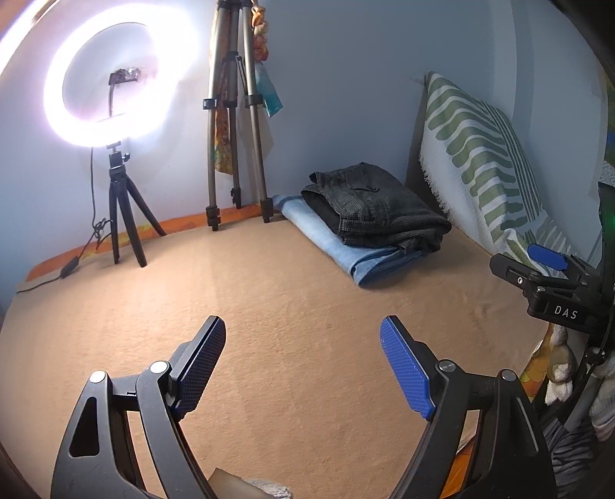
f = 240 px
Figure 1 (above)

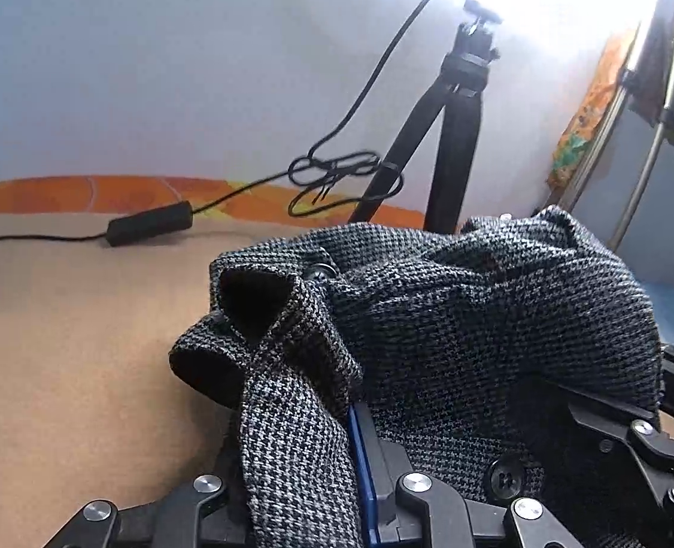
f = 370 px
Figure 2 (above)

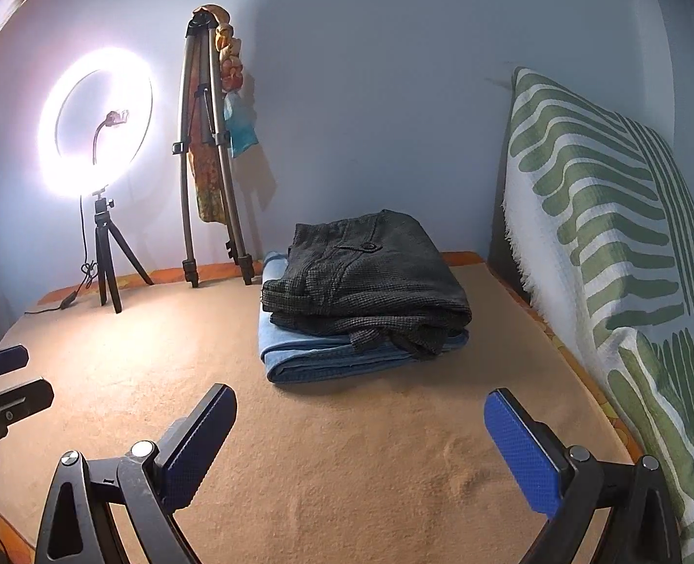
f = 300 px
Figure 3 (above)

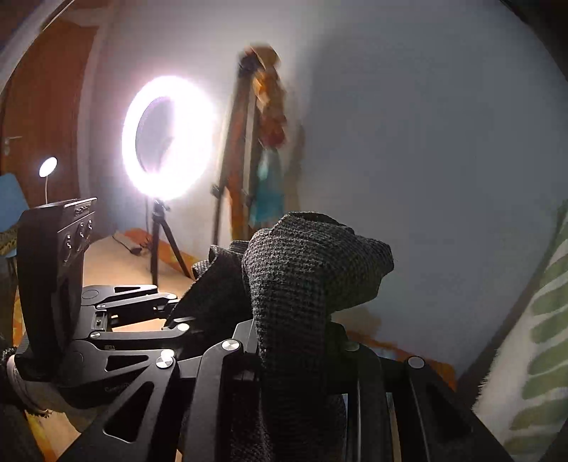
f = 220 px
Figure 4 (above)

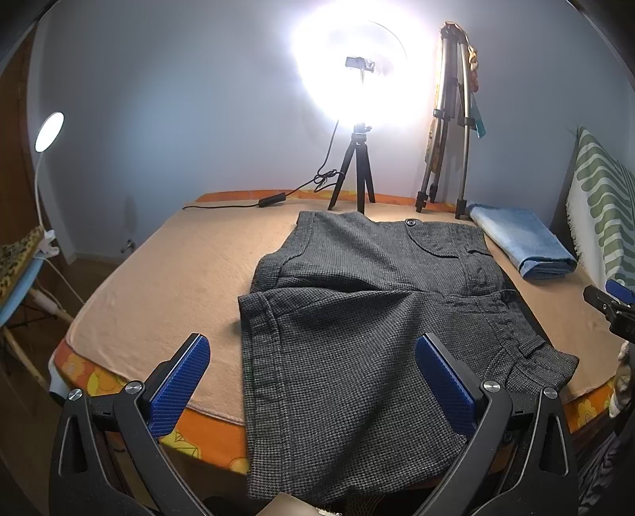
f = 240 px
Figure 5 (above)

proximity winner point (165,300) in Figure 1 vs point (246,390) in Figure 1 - point (246,390) in Figure 1
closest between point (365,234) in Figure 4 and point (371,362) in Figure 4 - point (371,362) in Figure 4
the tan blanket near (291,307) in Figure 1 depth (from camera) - 31 cm
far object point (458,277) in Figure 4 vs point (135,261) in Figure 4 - point (135,261) in Figure 4
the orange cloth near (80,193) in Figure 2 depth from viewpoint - 29 cm
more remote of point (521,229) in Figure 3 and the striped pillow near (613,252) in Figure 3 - point (521,229) in Figure 3
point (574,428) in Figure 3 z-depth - 22 cm
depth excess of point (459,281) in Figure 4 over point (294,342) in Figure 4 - 19 cm
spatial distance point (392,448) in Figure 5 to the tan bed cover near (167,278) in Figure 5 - 40 cm
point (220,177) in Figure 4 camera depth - 34 cm
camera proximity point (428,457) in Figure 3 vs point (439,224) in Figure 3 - point (428,457) in Figure 3
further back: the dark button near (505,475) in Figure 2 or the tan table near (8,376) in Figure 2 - the tan table
